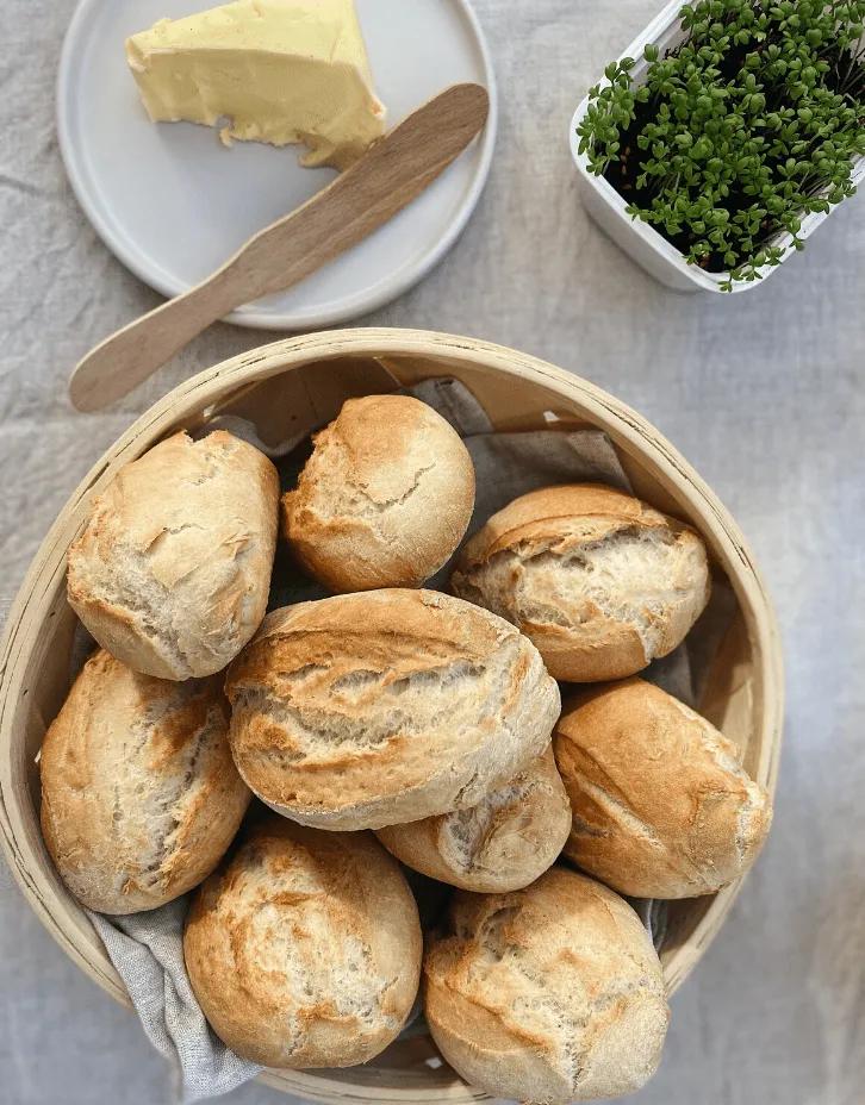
Question: Let me know the depth of the wooden butter knife.
Answer: ~52.4 centimetres

Question: need distance point x=235, y=44 to the wooden butter knife at x=291, y=242
Answer: ~6.6 centimetres

Question: Now determine: point x=267, y=153 or point x=354, y=912, which is farther from the camera?
Answer: point x=267, y=153

Question: What's the camera depth reading for point x=716, y=799?
Answer: ~45.7 centimetres

